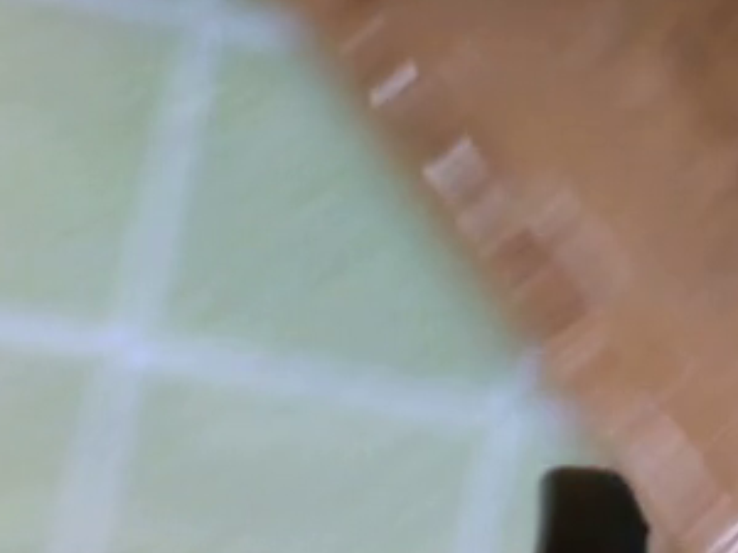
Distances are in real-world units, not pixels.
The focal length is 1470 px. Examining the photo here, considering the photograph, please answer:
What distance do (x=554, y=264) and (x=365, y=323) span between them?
0.025 meters

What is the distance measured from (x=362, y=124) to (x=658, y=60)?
0.123 feet

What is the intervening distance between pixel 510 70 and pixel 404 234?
25mm

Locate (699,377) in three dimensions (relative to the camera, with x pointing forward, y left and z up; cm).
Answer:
(18.4, -4.1, -1.3)

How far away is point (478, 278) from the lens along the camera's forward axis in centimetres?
18.7

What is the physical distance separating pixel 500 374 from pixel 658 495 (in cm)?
2.5

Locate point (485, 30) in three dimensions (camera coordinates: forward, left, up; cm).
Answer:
(17.6, -1.4, 3.0)

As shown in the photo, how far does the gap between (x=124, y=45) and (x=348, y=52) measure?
0.089ft

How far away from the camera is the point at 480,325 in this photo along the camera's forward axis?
0.616ft

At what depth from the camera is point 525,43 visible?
0.580 ft

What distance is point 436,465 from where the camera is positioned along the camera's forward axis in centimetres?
18.8

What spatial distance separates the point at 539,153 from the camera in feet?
0.587

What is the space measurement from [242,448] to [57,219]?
36 mm

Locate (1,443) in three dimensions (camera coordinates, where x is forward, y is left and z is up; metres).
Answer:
(0.179, 0.044, -0.020)

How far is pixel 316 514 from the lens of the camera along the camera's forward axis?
7.33 inches

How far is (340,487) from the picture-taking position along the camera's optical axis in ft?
0.612

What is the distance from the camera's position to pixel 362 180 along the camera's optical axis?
18.4 centimetres

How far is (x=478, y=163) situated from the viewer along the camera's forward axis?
179mm
